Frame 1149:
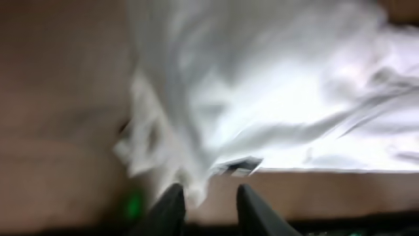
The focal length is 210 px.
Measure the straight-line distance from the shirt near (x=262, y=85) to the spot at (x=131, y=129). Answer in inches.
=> Approximately 4.9 in.
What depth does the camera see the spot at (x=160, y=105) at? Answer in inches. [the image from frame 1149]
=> About 7.2 in from the camera.
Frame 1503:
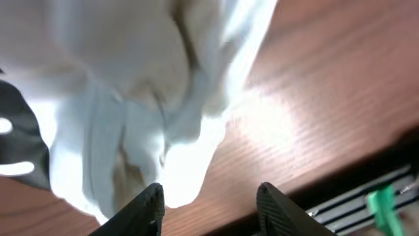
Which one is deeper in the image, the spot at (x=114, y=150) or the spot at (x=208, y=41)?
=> The farther one is the spot at (x=114, y=150).
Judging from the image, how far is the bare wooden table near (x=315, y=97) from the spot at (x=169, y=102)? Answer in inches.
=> Best guess: 4.4 in.
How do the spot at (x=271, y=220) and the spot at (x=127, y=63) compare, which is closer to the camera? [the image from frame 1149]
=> It's the spot at (x=271, y=220).
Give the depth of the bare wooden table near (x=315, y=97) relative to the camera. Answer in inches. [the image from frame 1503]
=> The camera is 6.5 in from the bare wooden table near (x=315, y=97).
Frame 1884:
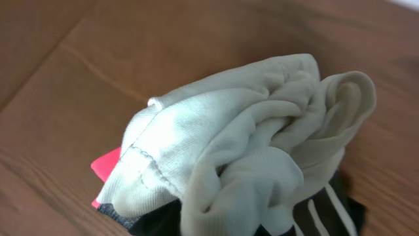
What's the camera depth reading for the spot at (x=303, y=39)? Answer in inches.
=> Estimated at 13.2 in.
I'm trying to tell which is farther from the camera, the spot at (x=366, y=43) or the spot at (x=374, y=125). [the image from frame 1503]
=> The more distant is the spot at (x=374, y=125).
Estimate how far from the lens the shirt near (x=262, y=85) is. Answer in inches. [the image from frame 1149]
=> 7.4 in.
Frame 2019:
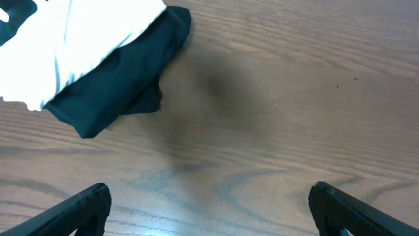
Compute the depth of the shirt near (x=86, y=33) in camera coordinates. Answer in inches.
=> Estimated at 7.8 in.
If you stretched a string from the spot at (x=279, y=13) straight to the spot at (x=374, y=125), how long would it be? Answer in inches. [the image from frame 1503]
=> approx 5.1 in
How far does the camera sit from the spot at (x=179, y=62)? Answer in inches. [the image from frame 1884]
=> I'd say 13.6 in.
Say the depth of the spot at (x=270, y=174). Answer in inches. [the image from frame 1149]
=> It's about 10.4 in away.
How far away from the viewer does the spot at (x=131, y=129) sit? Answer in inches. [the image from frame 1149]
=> The spot at (x=131, y=129) sits about 7.6 in away.
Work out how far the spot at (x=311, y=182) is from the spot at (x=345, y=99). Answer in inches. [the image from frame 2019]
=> 5.9 in or so.
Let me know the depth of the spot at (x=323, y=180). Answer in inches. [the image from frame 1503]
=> Roughly 8.1 in.
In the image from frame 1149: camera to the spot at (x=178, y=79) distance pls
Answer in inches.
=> Around 6.8 in.
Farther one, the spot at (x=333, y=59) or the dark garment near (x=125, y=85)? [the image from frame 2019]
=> The spot at (x=333, y=59), I'd say.
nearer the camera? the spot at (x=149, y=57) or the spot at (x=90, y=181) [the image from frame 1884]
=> It looks like the spot at (x=90, y=181) is nearer.
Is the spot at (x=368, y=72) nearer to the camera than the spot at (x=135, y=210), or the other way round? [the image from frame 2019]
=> It's the spot at (x=135, y=210).
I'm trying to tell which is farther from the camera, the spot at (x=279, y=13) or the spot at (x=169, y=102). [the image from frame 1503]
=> The spot at (x=169, y=102) is the farther one.
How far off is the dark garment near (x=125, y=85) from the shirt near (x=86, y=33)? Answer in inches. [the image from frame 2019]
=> Just about 2.5 in.
